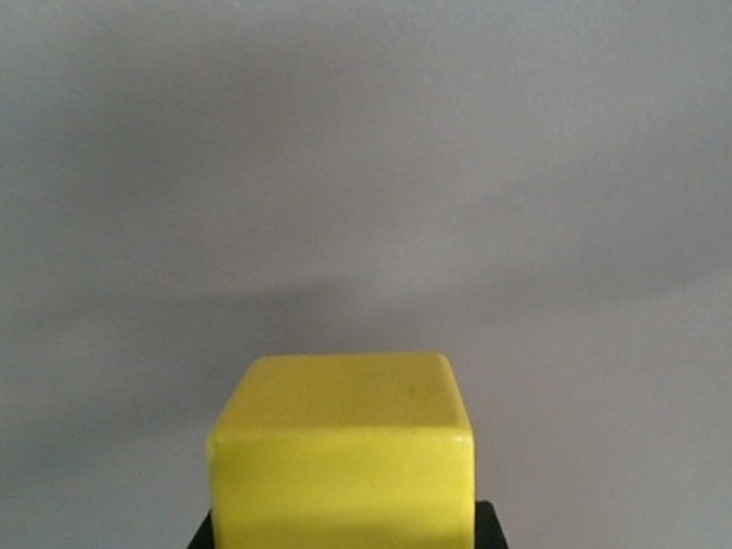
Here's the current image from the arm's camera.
Relative to the camera, is the spot at pixel 606,494 nearer than the block seen at 340,503? (Y/N)
N.
So how far away from us is the spot at pixel 403,294 in this picture? Roughly is fine.
Around 10 inches.
how far away is the spot at pixel 170,103 from the camera in this shot
Roughly is fine.
Around 9 inches.
The spot at pixel 585,50 is how far from the camera? Roughly is fine.
Around 9 inches.
I want to know how far the spot at pixel 729,524 is from the camera. Roughly is fine.
Around 12 inches.
If you stretched a string from the spot at pixel 606,494 straight to the block seen at 340,503, how long would it be? Roughly is fine.
Around 8 inches.
What distance is the spot at pixel 374,295 from the camera at? Roughly is fine.
Around 10 inches.
Is the spot at pixel 299,253 at less than 4.6 inches from the camera? (Y/N)
N.
